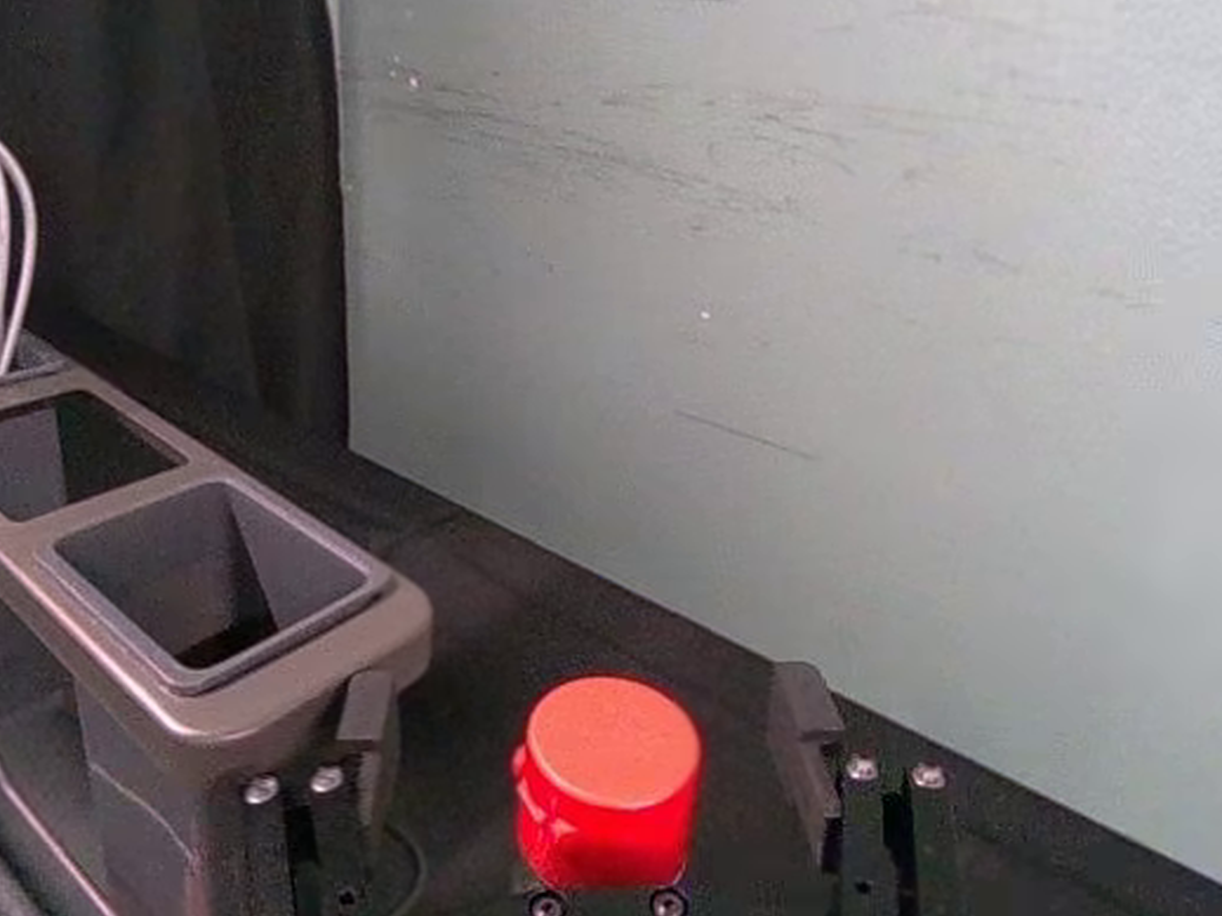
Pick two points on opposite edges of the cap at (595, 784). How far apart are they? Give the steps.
Real size ≈ 3.1 cm
Edge pixels: (512, 777), (698, 794)
Size in the image = √((698 - 512)² + (794 - 777)²) = 187 px
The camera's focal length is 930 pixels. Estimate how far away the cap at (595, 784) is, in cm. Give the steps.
Depth = focal length · real size / size in the image = 930 · 3.1 / 187 = 15.4 cm
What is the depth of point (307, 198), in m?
0.920
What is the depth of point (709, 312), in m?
0.745
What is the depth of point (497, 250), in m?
0.862
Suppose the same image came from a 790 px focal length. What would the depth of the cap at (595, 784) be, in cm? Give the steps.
Depth = focal length · real size / size in the image = 790 · 3.1 / 187 = 13.1 cm
